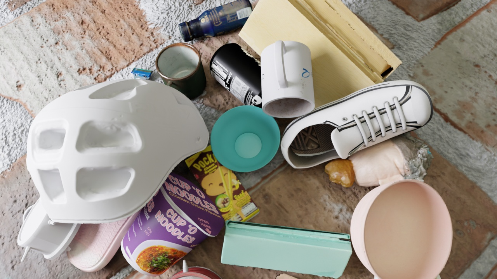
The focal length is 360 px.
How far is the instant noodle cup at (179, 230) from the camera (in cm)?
53.9
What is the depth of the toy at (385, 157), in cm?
59.0
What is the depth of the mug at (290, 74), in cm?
56.3
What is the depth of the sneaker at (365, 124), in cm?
55.9
